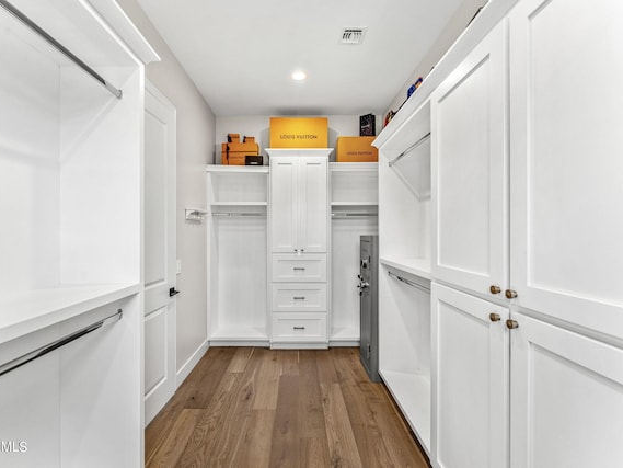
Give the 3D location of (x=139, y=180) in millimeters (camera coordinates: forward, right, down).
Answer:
(1439, -765, -238)

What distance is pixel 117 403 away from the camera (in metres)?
1.41

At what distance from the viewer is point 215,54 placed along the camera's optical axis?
102 inches

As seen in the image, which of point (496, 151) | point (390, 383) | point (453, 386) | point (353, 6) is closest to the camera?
point (496, 151)

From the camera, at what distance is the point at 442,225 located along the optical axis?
160 centimetres

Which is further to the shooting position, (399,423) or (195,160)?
(195,160)

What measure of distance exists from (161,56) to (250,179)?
165 centimetres

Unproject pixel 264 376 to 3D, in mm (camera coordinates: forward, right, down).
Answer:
(2870, -415, 1242)

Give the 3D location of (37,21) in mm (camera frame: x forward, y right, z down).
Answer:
(1100, -942, -730)

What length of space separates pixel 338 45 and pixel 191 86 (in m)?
1.40

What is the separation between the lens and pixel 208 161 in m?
3.58

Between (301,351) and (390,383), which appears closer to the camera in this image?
(390,383)

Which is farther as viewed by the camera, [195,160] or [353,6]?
[195,160]

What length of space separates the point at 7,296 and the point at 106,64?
1029 millimetres

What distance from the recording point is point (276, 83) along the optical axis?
309cm

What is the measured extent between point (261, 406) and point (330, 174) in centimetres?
238

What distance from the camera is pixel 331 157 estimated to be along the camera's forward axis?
3903 millimetres

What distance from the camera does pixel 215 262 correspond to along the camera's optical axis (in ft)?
12.1

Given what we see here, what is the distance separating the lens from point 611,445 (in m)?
0.76

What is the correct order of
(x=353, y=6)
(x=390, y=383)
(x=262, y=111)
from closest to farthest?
(x=353, y=6)
(x=390, y=383)
(x=262, y=111)

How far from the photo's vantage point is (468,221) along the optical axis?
1.36 meters

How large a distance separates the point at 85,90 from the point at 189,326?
2.19 meters

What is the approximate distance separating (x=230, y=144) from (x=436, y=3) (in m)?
2.34
